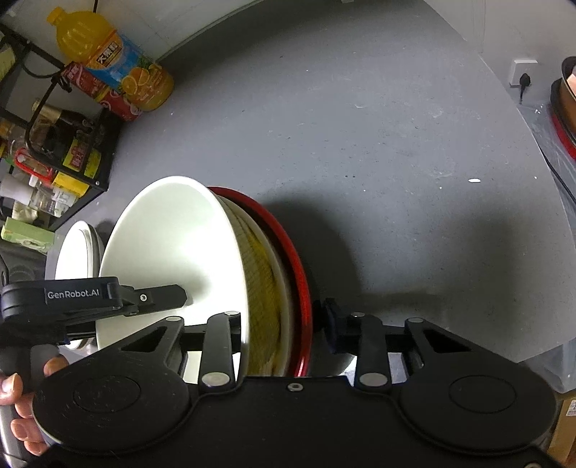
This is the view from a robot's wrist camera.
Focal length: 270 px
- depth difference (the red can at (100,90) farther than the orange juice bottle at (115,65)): 5.1 centimeters
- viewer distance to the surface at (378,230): 18.5 centimeters
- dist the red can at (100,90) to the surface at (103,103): 2.6 centimeters
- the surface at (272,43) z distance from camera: 29.3 centimeters
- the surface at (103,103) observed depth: 33.4 centimeters
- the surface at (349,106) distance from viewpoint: 22.1 centimeters
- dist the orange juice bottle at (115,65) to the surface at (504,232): 48.6 centimeters
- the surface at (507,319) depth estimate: 13.2 centimeters
